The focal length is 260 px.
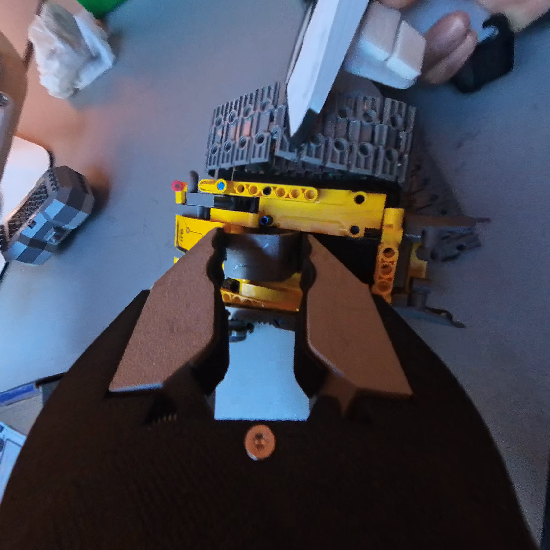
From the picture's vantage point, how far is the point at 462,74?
164 mm

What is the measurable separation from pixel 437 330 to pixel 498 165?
0.117 m

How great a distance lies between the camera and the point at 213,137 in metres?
0.145

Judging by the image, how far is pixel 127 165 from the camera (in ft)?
0.851

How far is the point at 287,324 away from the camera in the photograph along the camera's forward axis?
144mm

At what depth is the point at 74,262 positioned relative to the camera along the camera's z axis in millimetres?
264

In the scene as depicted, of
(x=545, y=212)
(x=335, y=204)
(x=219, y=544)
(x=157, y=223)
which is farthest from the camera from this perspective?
(x=157, y=223)

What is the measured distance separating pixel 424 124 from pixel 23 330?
43.0 centimetres

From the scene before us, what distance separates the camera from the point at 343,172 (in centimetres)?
12.7

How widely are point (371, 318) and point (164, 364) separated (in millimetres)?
63

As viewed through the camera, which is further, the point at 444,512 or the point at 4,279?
the point at 4,279

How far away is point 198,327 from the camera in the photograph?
79 mm

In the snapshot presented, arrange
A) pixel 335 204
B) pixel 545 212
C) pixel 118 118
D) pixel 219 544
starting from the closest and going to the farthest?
pixel 219 544 → pixel 335 204 → pixel 545 212 → pixel 118 118

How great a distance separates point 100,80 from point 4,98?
0.106 m

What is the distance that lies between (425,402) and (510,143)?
202mm

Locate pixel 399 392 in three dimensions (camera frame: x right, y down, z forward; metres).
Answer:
(0.030, 0.028, 0.065)

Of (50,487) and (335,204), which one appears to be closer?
(50,487)

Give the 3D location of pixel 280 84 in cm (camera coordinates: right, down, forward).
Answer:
(0.2, -9.4, 12.2)

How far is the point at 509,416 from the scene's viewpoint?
0.163m

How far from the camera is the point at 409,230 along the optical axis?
0.133 meters

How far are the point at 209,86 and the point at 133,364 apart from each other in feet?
0.901

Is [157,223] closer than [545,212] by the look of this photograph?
No

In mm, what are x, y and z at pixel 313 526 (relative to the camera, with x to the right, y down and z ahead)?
(6, 39, 43)
